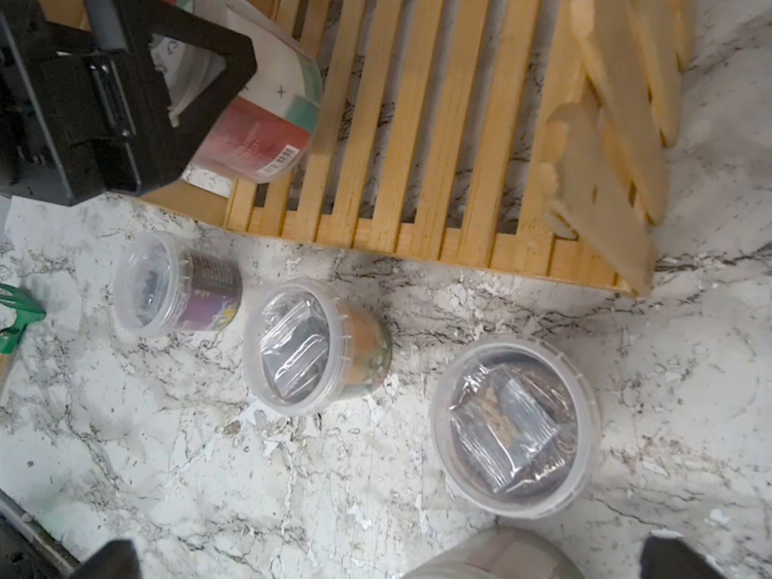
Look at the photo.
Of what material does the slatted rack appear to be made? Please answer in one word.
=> Wood
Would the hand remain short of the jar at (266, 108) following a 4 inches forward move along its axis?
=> Yep.
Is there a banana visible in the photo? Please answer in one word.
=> No
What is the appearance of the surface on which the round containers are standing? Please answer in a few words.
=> White, marble-patterned surface with dark veins
